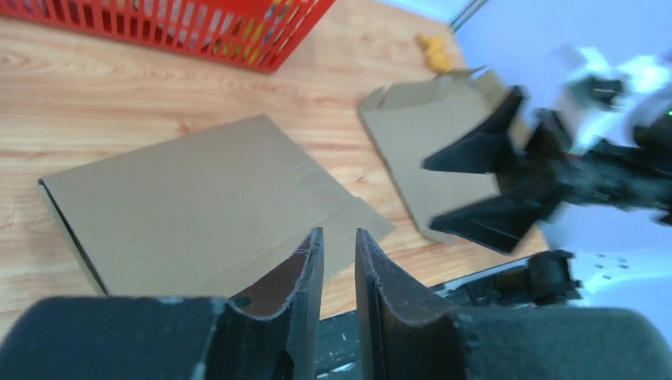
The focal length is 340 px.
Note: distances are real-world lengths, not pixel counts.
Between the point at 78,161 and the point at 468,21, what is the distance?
1.07 meters

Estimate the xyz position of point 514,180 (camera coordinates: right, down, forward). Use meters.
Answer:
(0.167, -0.013, 0.330)

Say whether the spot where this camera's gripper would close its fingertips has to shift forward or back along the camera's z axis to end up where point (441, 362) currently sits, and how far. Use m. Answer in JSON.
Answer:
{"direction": "back", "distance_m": 0.116}

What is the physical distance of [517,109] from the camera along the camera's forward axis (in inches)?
12.68

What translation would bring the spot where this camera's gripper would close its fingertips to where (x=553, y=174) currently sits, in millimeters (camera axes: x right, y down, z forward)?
(159, -31, 103)

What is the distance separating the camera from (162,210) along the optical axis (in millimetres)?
328

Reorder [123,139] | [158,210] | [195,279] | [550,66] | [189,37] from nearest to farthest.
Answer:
[195,279] < [158,210] < [123,139] < [189,37] < [550,66]

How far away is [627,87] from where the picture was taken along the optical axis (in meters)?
0.24

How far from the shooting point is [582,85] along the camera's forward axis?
23.9 centimetres

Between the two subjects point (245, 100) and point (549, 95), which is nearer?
point (245, 100)

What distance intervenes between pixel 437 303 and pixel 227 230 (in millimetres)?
297

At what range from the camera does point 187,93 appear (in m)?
0.49

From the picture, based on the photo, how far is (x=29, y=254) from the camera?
1.092 ft

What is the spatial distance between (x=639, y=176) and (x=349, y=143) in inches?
16.35

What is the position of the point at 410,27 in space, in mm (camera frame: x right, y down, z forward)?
(181, -441, 905)

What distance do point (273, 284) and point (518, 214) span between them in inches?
10.28

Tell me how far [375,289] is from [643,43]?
948 mm

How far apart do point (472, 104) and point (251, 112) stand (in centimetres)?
62.5

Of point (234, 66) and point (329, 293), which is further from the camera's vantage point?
point (234, 66)

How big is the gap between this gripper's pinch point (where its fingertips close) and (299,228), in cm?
22.5

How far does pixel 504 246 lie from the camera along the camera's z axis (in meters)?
0.32

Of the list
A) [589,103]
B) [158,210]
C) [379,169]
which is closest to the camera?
[589,103]

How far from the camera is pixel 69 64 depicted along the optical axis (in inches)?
16.57

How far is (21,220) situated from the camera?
340mm

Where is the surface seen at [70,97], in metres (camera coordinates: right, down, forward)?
(-0.327, -0.115, 0.407)

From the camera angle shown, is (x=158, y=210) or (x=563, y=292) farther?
(x=563, y=292)

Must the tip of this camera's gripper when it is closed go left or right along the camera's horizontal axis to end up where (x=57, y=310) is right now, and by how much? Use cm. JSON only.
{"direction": "left", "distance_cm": 2.6}
